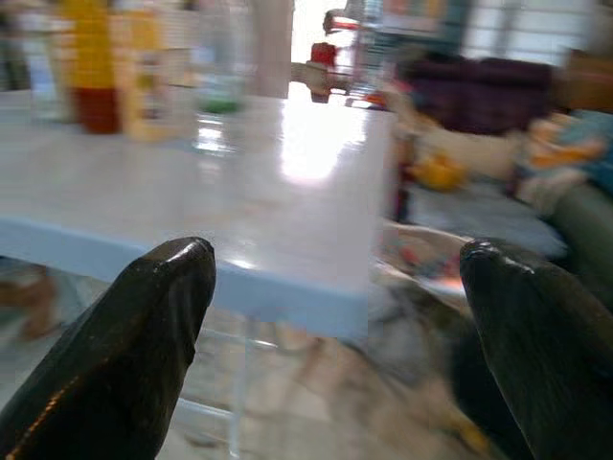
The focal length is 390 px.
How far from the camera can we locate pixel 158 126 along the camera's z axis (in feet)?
1.702

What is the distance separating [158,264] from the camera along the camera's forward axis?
0.076 meters

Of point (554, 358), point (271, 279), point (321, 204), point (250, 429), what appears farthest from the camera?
point (250, 429)

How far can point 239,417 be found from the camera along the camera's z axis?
774 millimetres

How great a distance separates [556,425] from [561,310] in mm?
20

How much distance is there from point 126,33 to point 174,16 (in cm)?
6.0

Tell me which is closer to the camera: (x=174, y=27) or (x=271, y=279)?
(x=271, y=279)

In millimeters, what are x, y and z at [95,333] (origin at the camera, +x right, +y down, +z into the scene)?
(-33, 17, 60)

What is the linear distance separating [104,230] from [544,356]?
30.7cm

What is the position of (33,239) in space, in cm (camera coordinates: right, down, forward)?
(-21.4, 1.1, 30.4)

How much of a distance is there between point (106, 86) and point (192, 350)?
0.531 metres

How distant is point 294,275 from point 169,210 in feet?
0.477

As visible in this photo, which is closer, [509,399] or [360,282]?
[509,399]

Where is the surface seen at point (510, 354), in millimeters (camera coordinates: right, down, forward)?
(41, 26, 78)

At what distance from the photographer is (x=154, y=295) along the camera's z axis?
0.068 metres

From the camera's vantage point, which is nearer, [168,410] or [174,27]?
[168,410]

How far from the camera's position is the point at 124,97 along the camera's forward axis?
0.505 m

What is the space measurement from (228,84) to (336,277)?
0.990ft

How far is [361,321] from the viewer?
0.819 ft

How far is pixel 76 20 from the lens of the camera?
47.5 cm

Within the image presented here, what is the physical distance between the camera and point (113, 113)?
531 mm

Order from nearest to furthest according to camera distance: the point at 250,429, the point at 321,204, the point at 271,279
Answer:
the point at 271,279 < the point at 321,204 < the point at 250,429

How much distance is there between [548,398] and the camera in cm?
6.8
